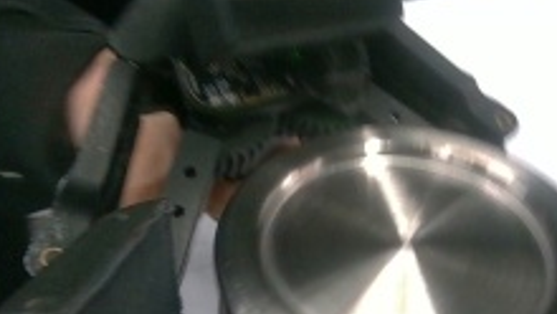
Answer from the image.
Give me the difference in range between pixel <231, 62> and the brushed steel lid at pixel <408, 267>, the first being farther.
[1] 0.274 m
[2] 0.129 m
[3] 0.061 m
[3]
Estimate the camera's range to pixel <87, 39>.
[1] 0.132 m
[2] 0.232 m
[2]
Depth of pixel <46, 249> from the viewer?
[1] 0.122 m
[2] 0.075 m
[1]
Give me the depth of pixel <277, 244>.
[1] 0.043 m
[2] 0.084 m
[3] 0.164 m
[2]
How much distance separates the camera from pixel <94, 208>?
[1] 0.416 m
[2] 0.229 m
[3] 0.127 m
[3]
Estimate the real-world distance between the brushed steel lid at pixel <408, 267> and pixel <231, 62>.
[1] 0.079 m
[2] 0.194 m
[3] 0.123 m
[1]
Could you check which is nearer to the camera, pixel <74, 51> or pixel <203, 181>?
[1] pixel <203, 181>
[2] pixel <74, 51>
[1]
